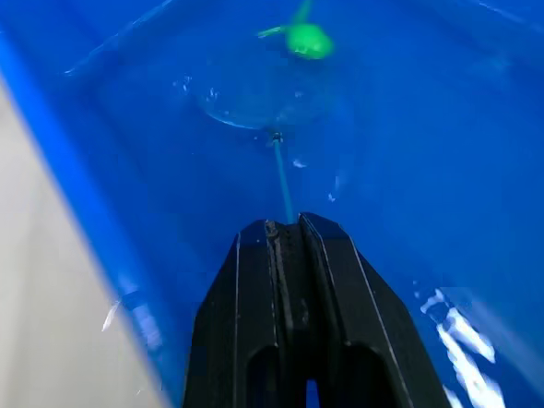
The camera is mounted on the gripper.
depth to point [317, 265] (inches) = 2.7
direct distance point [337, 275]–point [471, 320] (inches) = 3.2
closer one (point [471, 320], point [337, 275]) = point [337, 275]
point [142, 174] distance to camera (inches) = 6.0
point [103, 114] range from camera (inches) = 6.6
